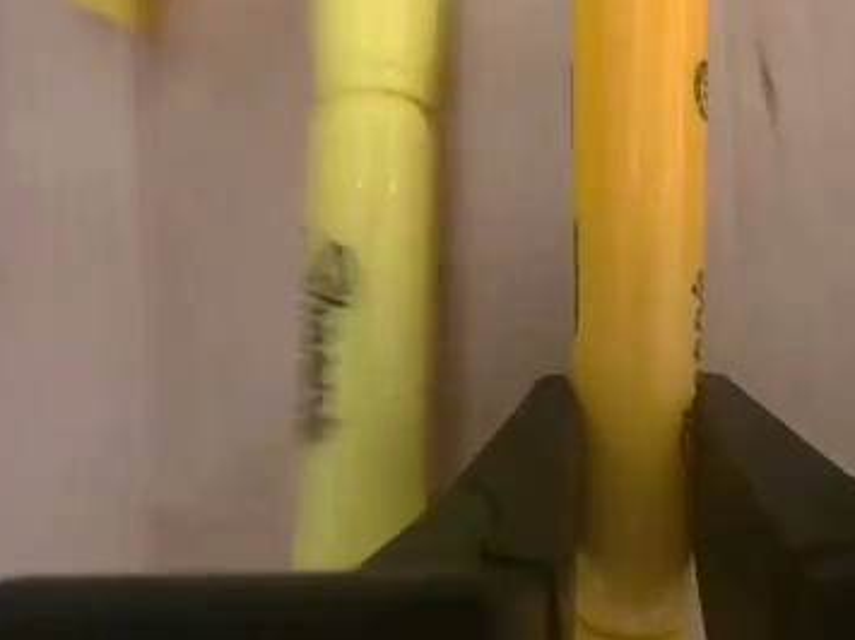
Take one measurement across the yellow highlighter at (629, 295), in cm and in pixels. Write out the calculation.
Physical span: about 1.5 cm
Edge pixels: (575, 295), (698, 296)
Apparent span = sqrt((698 - 575)^2 + (296 - 295)^2) = 123 px
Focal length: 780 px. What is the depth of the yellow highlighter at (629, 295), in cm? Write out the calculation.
Distance = focal length * physical span / apparent span = 780 * 1.5 / 123 = 9.5 cm
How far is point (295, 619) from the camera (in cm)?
3.5
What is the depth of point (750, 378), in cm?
11.1
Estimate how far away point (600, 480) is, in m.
0.092
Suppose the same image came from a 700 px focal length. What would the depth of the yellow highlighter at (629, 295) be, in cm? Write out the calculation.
Distance = focal length * physical span / apparent span = 700 * 1.5 / 123 = 8.5 cm
